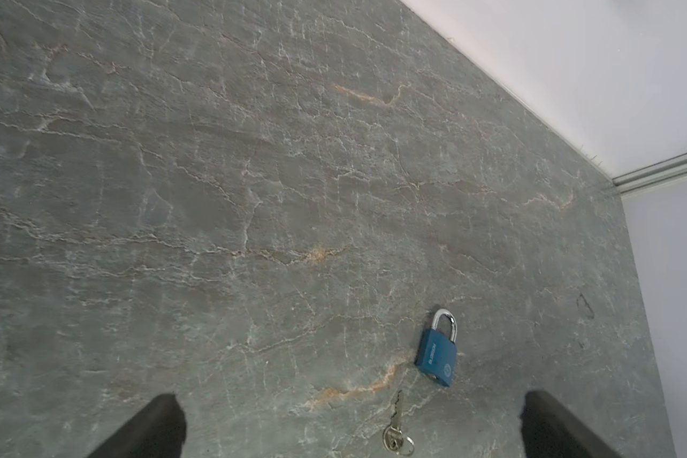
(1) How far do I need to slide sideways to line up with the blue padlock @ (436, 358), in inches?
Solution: Right 3.3 inches
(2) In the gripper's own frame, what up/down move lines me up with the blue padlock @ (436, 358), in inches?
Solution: Down 6.6 inches
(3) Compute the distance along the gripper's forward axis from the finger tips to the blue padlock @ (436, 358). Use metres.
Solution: Approx. 0.171 metres
